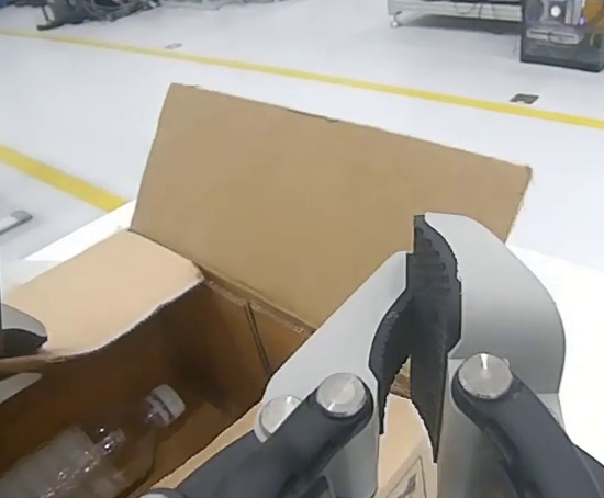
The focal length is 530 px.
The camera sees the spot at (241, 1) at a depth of 473 centimetres.
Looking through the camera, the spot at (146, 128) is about 267 centimetres away.
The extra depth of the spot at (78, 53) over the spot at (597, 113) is 183 centimetres.
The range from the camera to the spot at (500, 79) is 254 centimetres.
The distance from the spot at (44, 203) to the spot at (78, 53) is 210 centimetres.
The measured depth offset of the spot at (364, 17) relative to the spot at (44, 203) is 161 centimetres.
